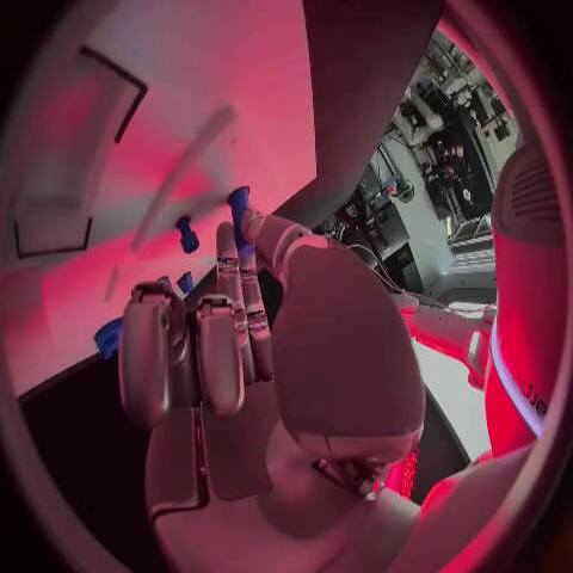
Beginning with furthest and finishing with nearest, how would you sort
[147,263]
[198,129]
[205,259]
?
[205,259] > [147,263] > [198,129]

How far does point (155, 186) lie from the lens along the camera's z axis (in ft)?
0.224

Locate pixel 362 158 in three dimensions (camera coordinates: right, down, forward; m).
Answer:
(0.148, -0.190, 0.242)

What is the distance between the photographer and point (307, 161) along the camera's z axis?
0.159m

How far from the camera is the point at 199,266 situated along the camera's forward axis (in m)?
0.208

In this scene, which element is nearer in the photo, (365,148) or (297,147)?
(297,147)

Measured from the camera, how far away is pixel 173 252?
12.9 centimetres

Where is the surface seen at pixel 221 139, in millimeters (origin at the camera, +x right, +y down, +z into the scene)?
(-35, -68, 74)

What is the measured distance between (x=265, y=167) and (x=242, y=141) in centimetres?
4.1

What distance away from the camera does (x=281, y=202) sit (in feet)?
0.689

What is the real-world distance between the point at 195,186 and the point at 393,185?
1.520 meters

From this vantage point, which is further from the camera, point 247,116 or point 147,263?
point 147,263

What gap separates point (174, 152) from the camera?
6.1cm

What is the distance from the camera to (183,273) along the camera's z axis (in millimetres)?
181

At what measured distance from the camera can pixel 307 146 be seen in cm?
13.3

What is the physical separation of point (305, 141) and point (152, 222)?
0.446ft

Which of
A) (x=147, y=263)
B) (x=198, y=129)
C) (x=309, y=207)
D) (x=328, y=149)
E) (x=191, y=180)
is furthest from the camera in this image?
(x=309, y=207)

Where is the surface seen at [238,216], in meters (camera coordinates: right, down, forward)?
(-0.034, -0.043, 0.118)

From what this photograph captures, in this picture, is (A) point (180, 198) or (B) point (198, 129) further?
(A) point (180, 198)

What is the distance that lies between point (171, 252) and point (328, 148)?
0.191 metres

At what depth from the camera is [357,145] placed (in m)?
0.187

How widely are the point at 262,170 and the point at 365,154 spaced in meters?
0.234

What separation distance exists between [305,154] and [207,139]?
0.353ft
